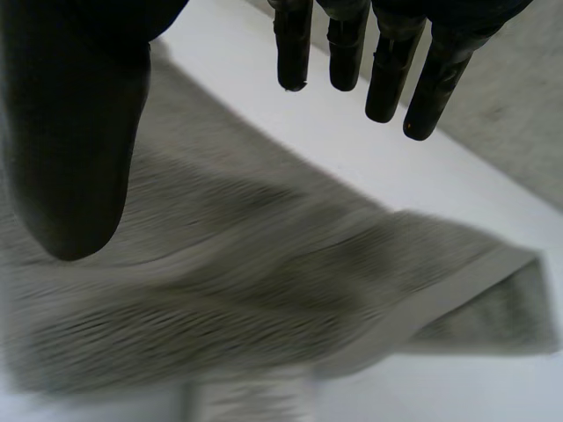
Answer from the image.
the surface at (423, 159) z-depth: 19.0 in.
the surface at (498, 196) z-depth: 19.3 in.
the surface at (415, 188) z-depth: 15.6 in.
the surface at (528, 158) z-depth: 22.2 in.
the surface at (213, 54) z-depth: 18.6 in.
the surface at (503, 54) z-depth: 21.6 in.
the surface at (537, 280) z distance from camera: 13.4 in.
